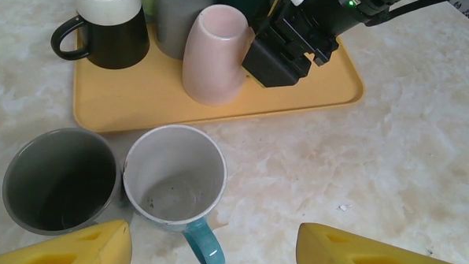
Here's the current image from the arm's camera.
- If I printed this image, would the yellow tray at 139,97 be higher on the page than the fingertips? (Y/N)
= Y
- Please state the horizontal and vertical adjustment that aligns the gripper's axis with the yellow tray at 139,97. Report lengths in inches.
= left 3.7, down 2.7
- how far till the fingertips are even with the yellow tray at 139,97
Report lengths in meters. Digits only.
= 0.294
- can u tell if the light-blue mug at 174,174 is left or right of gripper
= left
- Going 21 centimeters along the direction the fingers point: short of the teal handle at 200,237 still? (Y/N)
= N
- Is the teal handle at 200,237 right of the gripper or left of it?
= left
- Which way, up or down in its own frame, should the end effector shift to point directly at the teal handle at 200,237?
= down
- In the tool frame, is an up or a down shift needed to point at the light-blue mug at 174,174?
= down
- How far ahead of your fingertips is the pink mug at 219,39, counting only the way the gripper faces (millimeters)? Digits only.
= 253
